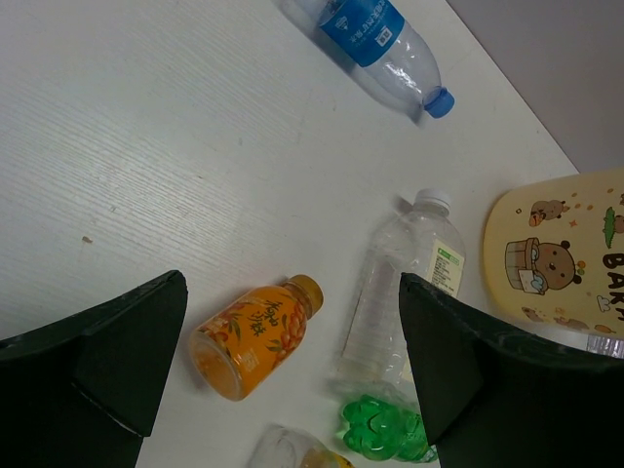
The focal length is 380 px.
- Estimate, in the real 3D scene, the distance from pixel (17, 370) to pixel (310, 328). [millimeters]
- 336 mm.
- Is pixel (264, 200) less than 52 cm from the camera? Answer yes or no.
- Yes.
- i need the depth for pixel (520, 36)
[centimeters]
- 53.2 cm.
